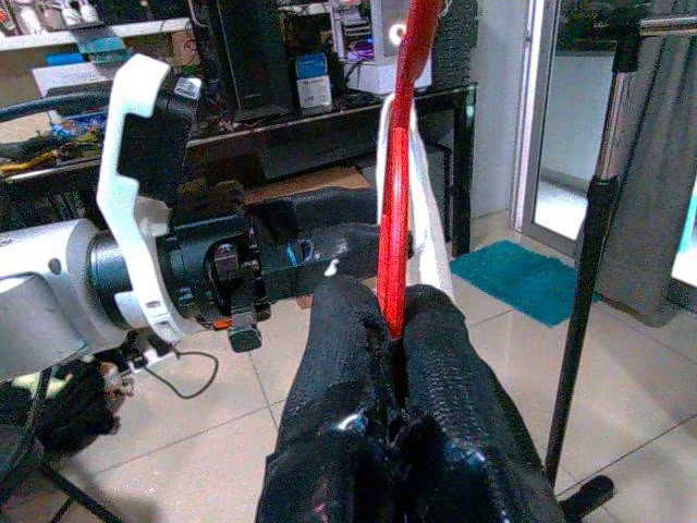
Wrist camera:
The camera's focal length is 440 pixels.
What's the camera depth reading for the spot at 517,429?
0.064 meters
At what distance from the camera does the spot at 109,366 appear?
1.281 meters
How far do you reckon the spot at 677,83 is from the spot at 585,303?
0.709 meters
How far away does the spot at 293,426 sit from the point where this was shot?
0.062 meters
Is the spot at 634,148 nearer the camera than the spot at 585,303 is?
no
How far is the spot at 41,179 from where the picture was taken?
1.011 meters
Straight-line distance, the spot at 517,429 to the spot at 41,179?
1.217 meters
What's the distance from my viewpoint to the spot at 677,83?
1.007 meters
